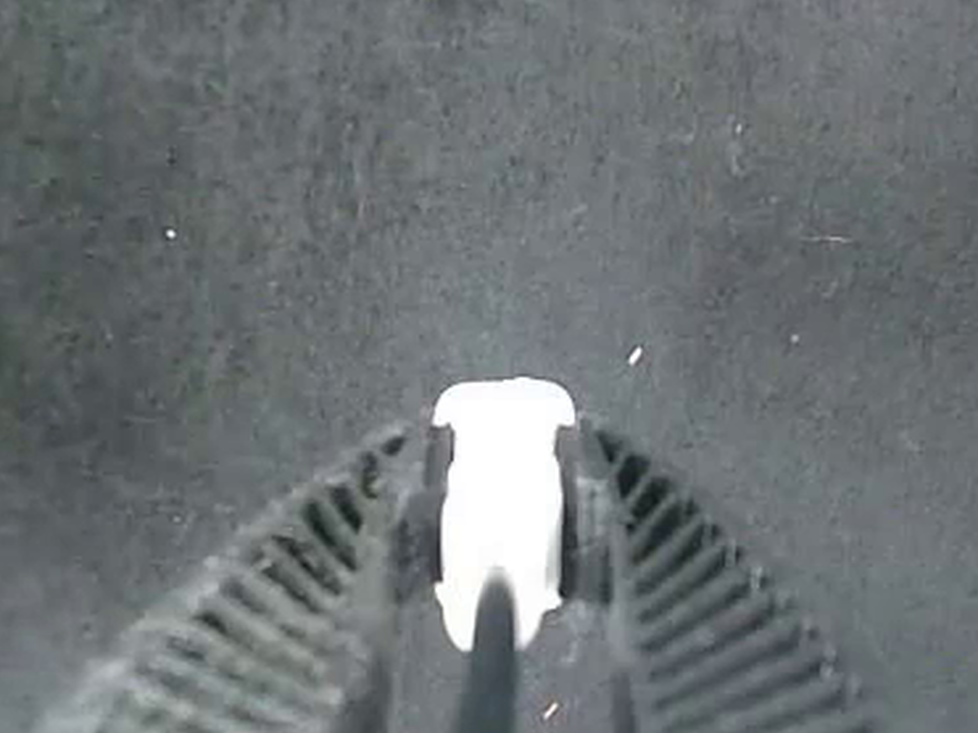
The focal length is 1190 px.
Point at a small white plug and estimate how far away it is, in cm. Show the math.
Pixel: (504, 536)
Endpoints: (440, 514), (564, 513)
Span in pixels = √((564 − 440)² + (514 − 513)²) = 124 px
True span ≈ 1.3 cm
Depth = focal length × true span / span in pixels = 1190 × 1.3 / 124 = 12.5 cm
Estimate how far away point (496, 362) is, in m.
0.177
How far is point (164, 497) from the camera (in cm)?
17.4
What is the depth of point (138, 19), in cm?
16.7
